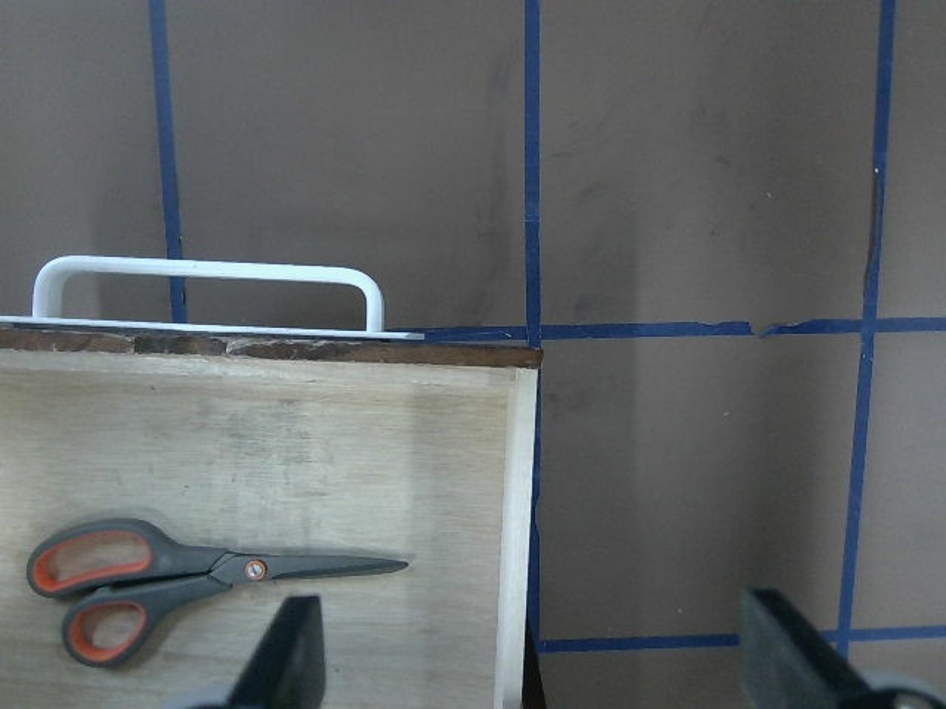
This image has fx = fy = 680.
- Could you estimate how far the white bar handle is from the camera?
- Approx. 32.6 centimetres
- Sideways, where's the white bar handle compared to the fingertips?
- 21.1 centimetres left
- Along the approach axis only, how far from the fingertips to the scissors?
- Approx. 19.9 centimetres
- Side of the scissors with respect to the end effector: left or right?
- Left
